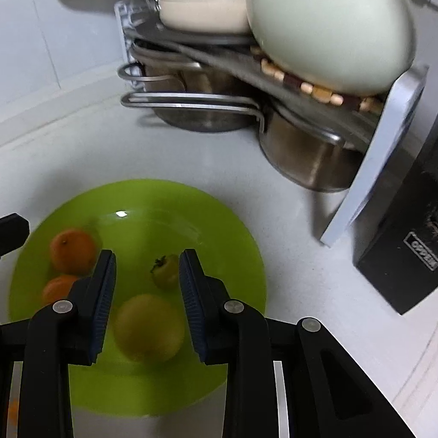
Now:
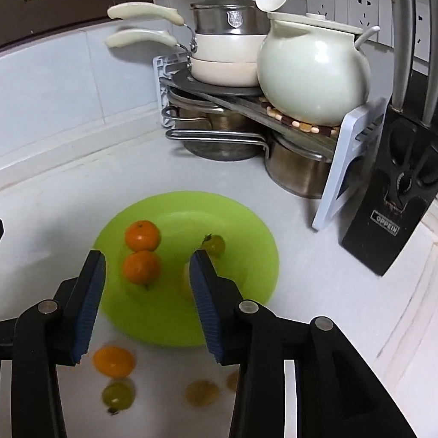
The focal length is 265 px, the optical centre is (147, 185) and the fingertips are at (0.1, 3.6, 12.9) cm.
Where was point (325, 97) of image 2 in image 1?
[352, 50]
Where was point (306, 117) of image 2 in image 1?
[322, 79]
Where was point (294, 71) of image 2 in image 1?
[304, 6]
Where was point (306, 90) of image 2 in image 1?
[322, 37]
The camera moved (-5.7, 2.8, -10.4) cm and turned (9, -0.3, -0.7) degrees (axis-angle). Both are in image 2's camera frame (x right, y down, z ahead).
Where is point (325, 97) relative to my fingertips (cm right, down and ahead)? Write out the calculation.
In image 1: (352, 50)
Lens distortion: too large to triangulate
Estimated depth ≈ 22.9 cm
Right of the camera ≈ 19.4 cm
Down from the camera ≈ -9.5 cm
Offset = (right, down, depth) − fingertips = (19.4, -9.5, 22.9) − (0.1, 3.6, 12.9) = (19.3, -13.1, 10.0) cm
Would the fingertips close on that exact spot? no
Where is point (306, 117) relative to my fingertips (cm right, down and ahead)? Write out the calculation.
In image 1: (322, 79)
Lens distortion: too large to triangulate
Estimated depth ≈ 26.5 cm
Right of the camera ≈ 18.8 cm
Down from the camera ≈ -8.0 cm
Offset = (right, down, depth) − fingertips = (18.8, -8.0, 26.5) − (0.1, 3.6, 12.9) = (18.7, -11.6, 13.6) cm
Would the fingertips close on that exact spot? no
